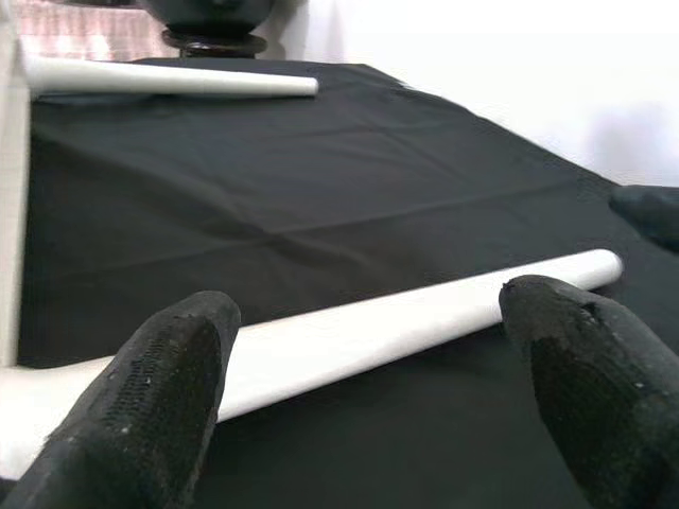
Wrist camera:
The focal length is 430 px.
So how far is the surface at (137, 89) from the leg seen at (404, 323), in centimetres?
Around 47.8 cm.

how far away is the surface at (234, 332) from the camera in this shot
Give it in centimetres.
Around 9.7 cm.

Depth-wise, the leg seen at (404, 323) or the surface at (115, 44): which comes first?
The leg seen at (404, 323).

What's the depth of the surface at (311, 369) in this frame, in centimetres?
Around 19.3 cm.

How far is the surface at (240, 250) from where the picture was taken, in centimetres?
Around 30.6 cm.

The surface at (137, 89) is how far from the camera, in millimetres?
Around 526 mm.

